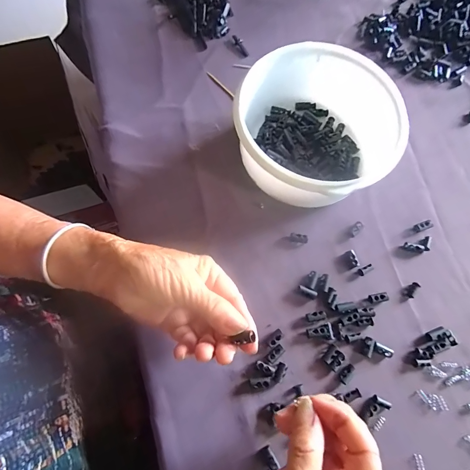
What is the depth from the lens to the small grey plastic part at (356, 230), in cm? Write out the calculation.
Edges: (362, 222), (349, 236)
Physical size parallel to the image plane ≈ 2.0 cm
Size in the image = √((362 − 349)² + (236 − 222)²) = 19 px
Focal length ≈ 310 px
Depth = focal length × physical size ÷ size in the image = 310 × 2.0 ÷ 19 = 32.6 cm
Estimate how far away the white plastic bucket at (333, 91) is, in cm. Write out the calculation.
Edges: (233, 124), (409, 125)
Physical size parallel to the image plane ≈ 18.4 cm
Size in the image = √((409 − 233)² + (125 − 124)²) = 176 px
Depth = focal length × physical size ÷ size in the image = 310 × 18.4 ÷ 176 = 32.4 cm
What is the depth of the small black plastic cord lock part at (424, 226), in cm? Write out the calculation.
Edges: (412, 230), (432, 222)
Physical size parallel to the image plane ≈ 2.4 cm
Size in the image = √((432 − 412)² + (230 − 222)²) = 22 px
Depth = focal length × physical size ÷ size in the image = 310 × 2.4 ÷ 22 = 33.8 cm
